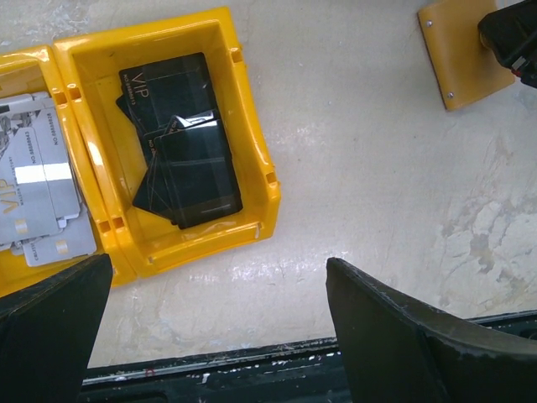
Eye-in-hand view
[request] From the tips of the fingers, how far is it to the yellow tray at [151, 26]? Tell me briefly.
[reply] 6.9 inches away.
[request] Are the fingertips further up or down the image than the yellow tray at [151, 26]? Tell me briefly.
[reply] In the image, the fingertips appear further down.
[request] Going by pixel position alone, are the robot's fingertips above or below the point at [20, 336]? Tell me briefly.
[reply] The robot's fingertips appear above the point at [20, 336] in the photo.
